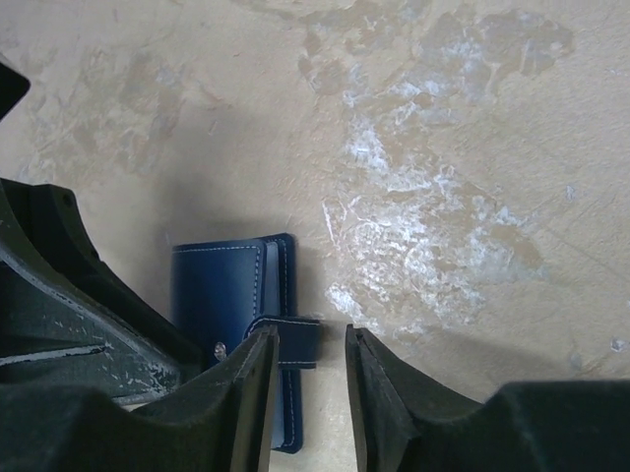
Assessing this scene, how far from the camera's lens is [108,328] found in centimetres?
17.1

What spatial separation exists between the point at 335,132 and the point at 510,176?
0.084 m

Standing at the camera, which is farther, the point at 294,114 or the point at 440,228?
the point at 294,114

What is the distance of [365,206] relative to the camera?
196mm

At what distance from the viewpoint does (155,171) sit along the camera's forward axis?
279 millimetres

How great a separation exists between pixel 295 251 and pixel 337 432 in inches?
3.37

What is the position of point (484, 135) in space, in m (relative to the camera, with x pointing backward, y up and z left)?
(-0.172, 0.041, -0.068)

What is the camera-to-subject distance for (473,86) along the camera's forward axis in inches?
6.95

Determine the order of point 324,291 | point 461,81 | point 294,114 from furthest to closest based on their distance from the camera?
point 294,114
point 324,291
point 461,81

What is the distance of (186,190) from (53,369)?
0.125 meters

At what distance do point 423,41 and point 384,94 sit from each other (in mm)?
28

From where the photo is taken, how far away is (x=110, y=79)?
0.322 meters

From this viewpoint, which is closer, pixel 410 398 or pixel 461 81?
pixel 410 398

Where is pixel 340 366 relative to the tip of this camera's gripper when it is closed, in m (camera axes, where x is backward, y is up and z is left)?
(-0.044, -0.031, -0.012)

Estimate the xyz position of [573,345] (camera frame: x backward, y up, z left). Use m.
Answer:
(-0.146, -0.038, -0.090)

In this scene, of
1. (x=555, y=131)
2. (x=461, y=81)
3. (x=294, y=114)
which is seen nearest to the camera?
(x=555, y=131)

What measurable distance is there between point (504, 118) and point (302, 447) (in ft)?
0.553

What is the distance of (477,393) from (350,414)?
0.056 meters

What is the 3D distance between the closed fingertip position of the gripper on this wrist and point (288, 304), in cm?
5.7

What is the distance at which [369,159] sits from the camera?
0.198m

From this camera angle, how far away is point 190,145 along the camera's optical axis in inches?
10.42

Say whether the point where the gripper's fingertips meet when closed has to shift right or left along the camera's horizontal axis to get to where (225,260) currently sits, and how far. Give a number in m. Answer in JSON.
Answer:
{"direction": "left", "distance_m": 0.041}

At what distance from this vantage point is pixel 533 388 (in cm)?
3.4

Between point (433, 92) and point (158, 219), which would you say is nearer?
point (433, 92)

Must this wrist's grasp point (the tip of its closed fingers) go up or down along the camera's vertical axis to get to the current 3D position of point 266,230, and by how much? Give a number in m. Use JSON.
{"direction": "up", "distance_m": 0.031}

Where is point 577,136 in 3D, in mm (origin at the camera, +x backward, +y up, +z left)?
(-154, 36, -96)

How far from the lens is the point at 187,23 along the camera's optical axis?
0.924 feet
